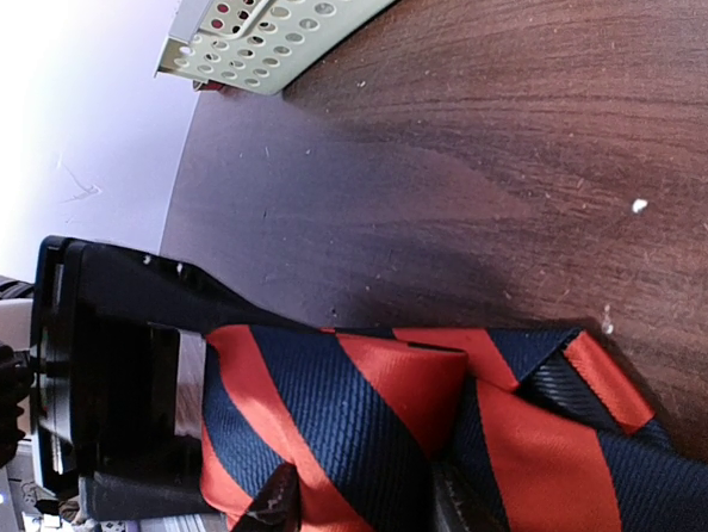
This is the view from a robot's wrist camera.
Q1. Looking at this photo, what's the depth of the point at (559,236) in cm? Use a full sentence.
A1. From the look of it, the point at (559,236) is 8.3 cm from the camera.

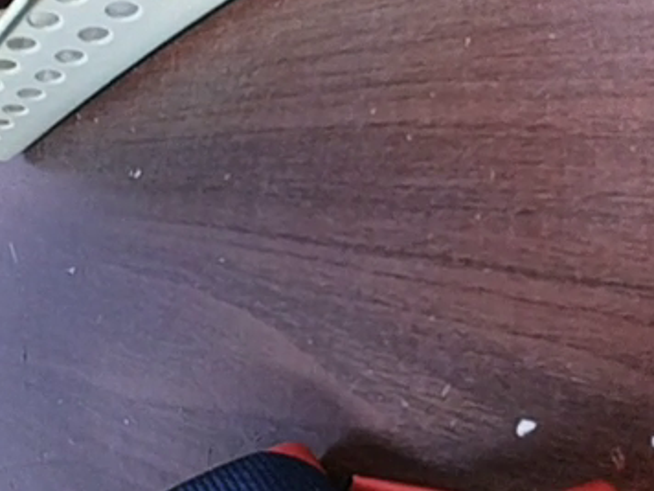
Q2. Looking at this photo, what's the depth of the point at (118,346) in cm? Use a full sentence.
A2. From the look of it, the point at (118,346) is 17.2 cm from the camera.

